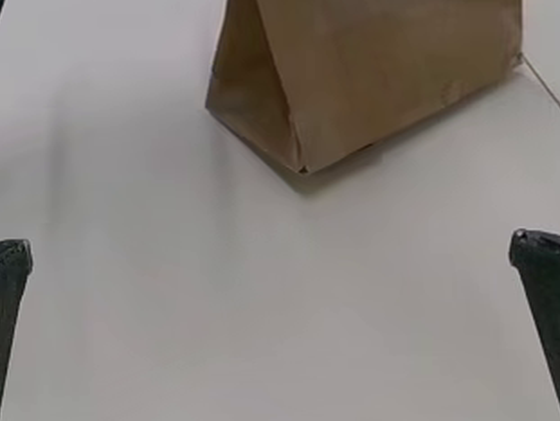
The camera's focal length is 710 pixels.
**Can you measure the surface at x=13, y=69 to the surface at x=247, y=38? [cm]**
approx 18.6 cm

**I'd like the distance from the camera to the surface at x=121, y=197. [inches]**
14.8 in, roughly.

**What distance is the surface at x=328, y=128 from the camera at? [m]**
It's about 0.384 m away.

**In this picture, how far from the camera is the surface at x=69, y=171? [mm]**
It's 389 mm away.

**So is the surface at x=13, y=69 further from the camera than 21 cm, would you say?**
yep

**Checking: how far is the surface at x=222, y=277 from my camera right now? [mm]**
Maybe 340 mm.

